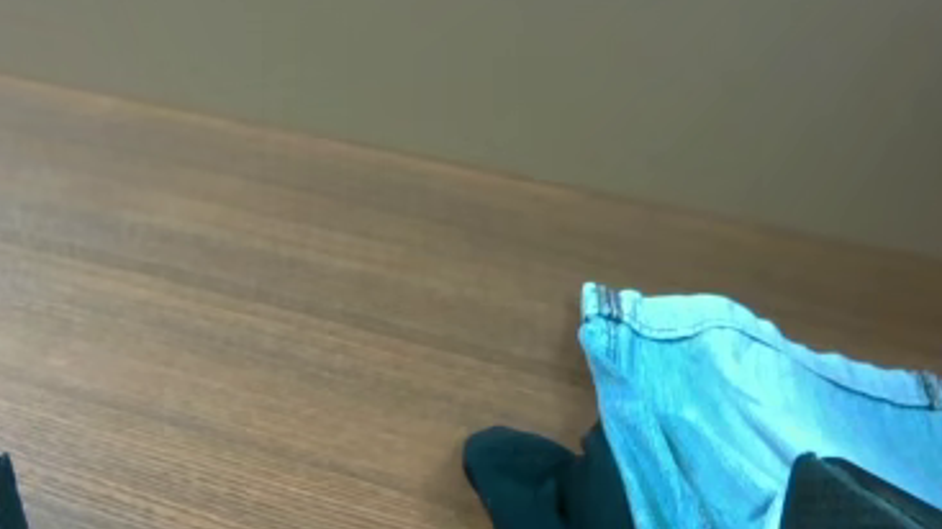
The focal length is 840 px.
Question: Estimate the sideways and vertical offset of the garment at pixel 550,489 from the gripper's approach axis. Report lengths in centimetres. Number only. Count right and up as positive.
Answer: 5.5, -16.5

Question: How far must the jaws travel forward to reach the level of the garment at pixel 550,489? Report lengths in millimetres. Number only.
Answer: 169

